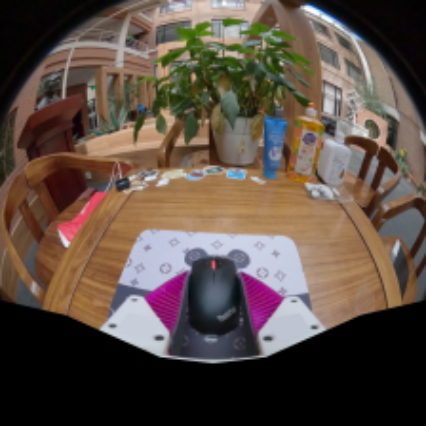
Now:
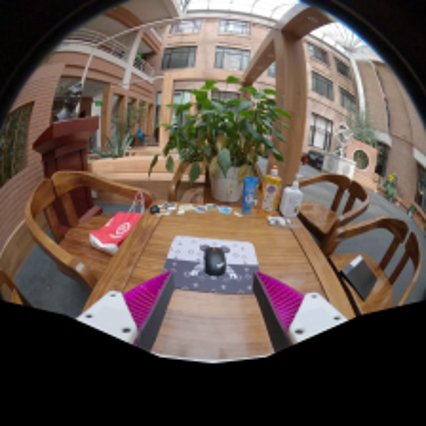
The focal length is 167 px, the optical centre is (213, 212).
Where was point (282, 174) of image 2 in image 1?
hidden
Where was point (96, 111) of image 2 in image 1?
[92, 94]
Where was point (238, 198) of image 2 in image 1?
[254, 160]
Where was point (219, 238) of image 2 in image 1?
[226, 231]
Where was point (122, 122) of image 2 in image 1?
[120, 99]
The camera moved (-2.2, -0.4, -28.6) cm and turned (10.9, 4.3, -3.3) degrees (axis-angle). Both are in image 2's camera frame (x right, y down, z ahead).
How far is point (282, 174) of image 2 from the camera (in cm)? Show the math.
In image 1: hidden, so can't triangulate
Depth ~ 173.2 cm
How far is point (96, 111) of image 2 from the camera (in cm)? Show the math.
In image 1: (92, 94)
Lens distortion: too large to triangulate
Depth ~ 461.4 cm
